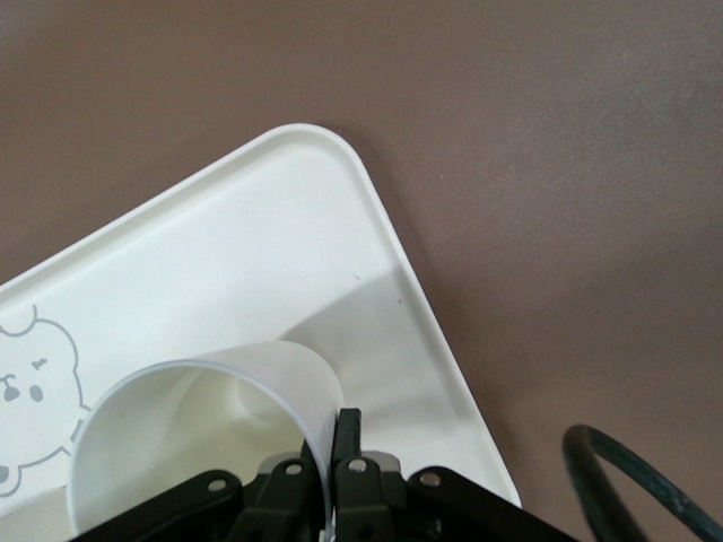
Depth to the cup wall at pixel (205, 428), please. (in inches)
7.2
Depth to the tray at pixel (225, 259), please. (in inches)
8.6
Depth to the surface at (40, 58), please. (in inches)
9.1
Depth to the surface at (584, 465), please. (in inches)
3.7
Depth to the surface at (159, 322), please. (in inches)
8.9
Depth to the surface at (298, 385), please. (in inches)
5.7
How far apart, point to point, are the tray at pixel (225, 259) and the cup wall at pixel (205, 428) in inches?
3.2
